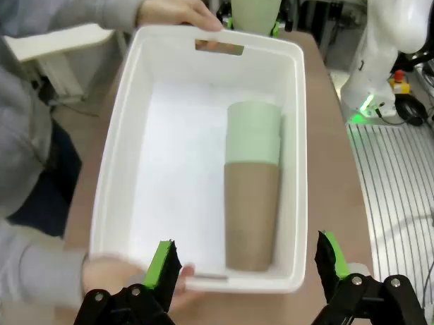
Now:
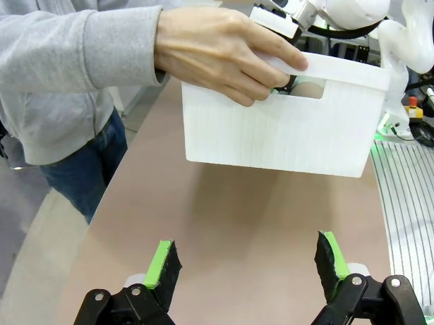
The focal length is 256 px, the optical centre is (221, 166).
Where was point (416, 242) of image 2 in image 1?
[403, 244]
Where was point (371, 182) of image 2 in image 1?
[358, 196]
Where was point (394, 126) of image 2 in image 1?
[378, 107]
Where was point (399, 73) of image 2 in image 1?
[386, 50]
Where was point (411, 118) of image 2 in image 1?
[396, 95]
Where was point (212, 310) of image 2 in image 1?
out of view
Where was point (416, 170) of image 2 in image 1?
[403, 157]
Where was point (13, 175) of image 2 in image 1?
out of view
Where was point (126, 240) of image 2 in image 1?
hidden
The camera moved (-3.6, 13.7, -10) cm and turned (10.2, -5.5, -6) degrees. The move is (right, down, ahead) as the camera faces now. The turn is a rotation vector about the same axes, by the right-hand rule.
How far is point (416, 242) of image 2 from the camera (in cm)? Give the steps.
In image 1: (403, 244)
Lens distortion: too large to triangulate
Estimated depth ≈ 55.0 cm
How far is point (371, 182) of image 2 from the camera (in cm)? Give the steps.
In image 1: (358, 196)
Lens distortion: too large to triangulate
Estimated depth ≈ 52.4 cm
